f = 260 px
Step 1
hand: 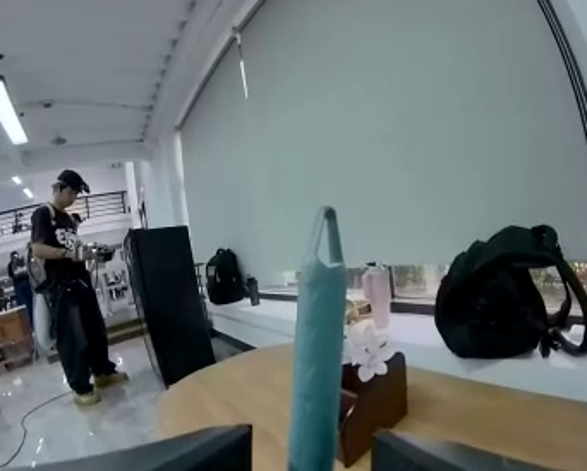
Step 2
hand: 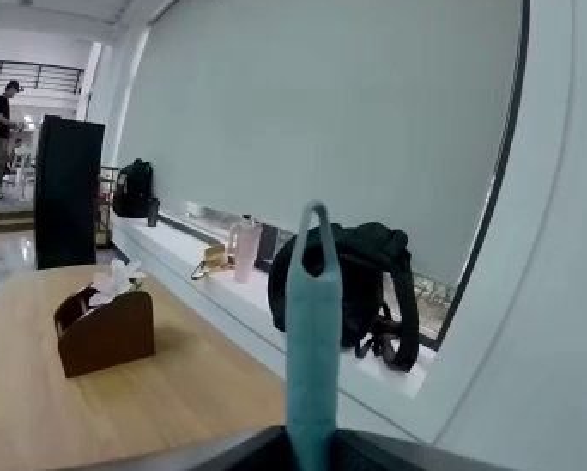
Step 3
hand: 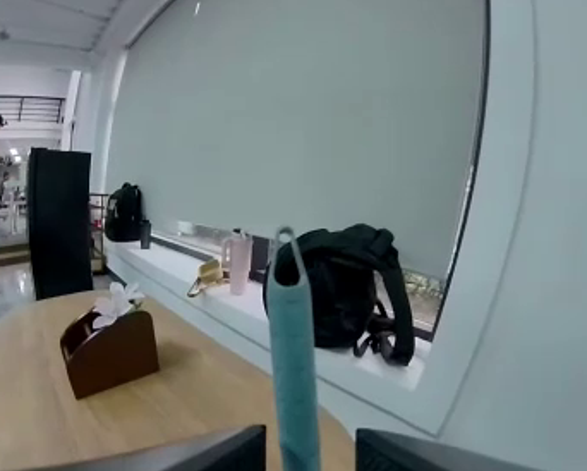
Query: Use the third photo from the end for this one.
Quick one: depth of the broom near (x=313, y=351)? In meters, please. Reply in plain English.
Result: 0.09 metres, roughly.
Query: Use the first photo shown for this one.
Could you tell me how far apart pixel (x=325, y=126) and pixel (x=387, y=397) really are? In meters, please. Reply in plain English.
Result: They're about 1.27 metres apart.
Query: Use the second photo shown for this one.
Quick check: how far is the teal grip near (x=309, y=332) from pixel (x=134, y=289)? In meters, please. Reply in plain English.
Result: roughly 0.38 metres
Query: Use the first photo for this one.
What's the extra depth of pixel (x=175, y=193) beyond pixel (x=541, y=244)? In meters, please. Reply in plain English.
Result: Looks like 2.70 metres.
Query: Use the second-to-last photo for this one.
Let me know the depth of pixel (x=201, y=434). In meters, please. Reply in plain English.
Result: About 0.26 metres.
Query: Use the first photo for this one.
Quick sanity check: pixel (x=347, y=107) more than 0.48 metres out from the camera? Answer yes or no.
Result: Yes
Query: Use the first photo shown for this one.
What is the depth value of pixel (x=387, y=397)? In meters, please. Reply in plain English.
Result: Its depth is about 0.31 metres.
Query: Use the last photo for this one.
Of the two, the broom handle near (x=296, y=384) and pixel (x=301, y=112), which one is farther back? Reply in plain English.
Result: I'd go with pixel (x=301, y=112).
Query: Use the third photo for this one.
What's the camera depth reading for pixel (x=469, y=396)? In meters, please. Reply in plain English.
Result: Close to 0.42 metres.
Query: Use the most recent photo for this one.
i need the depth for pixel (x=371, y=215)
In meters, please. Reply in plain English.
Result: Depth: 0.82 metres.
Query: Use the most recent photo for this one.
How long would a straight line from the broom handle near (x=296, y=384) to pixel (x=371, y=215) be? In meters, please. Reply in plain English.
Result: 0.79 metres or so.
